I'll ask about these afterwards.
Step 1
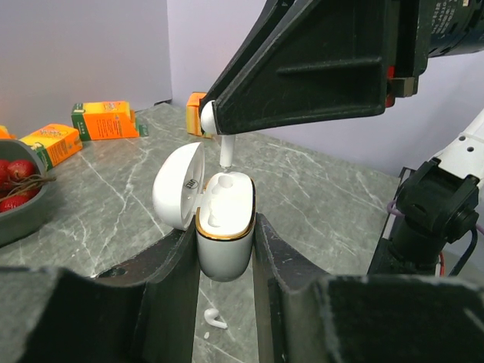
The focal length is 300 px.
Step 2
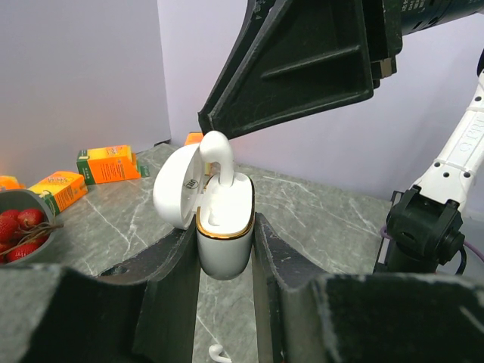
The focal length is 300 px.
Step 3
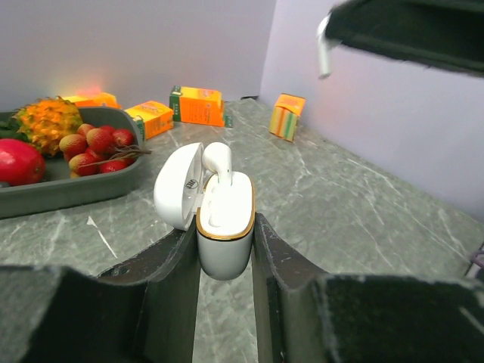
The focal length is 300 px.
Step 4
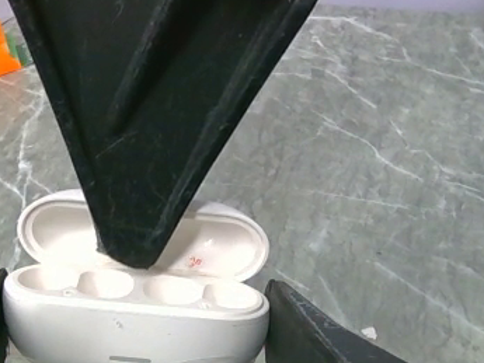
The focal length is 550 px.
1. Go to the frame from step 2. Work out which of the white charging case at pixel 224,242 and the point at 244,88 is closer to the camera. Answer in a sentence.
Looking at the white charging case at pixel 224,242 and the point at 244,88, the camera sits closer to the white charging case at pixel 224,242.
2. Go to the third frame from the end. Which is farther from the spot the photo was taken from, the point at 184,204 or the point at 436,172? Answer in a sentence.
When the point at 184,204 and the point at 436,172 are compared by camera distance, the farther is the point at 436,172.
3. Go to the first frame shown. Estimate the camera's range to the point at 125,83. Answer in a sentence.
The camera is separated from the point at 125,83 by 32.7 in.
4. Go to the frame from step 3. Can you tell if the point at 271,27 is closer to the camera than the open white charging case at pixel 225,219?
no
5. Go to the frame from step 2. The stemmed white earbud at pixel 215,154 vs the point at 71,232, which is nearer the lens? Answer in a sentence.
When the stemmed white earbud at pixel 215,154 and the point at 71,232 are compared by distance to the camera, the closer is the stemmed white earbud at pixel 215,154.
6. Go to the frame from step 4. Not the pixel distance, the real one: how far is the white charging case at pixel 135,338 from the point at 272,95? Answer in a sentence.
The distance of the white charging case at pixel 135,338 from the point at 272,95 is about 18.2 in.
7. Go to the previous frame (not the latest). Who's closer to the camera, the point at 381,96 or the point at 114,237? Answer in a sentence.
The nearer to the camera, of the point at 381,96 and the point at 114,237, is the point at 114,237.
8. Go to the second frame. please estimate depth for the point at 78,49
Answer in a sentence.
The camera sees the point at 78,49 at a depth of 27.5 in.
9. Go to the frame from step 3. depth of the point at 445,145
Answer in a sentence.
Seen from the camera, the point at 445,145 lies at a depth of 24.7 in.
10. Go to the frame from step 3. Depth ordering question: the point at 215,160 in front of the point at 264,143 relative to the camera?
yes
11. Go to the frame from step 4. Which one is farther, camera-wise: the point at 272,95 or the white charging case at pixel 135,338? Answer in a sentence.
Given the point at 272,95 and the white charging case at pixel 135,338, the farther one from the lens is the point at 272,95.
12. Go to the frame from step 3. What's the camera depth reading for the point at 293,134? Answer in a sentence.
The point at 293,134 appears at a camera distance of 29.0 in.
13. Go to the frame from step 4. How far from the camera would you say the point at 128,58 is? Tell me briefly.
The point at 128,58 sits 4.6 in from the camera.
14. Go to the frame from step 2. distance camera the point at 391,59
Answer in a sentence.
In camera coordinates, the point at 391,59 has a depth of 5.7 in.
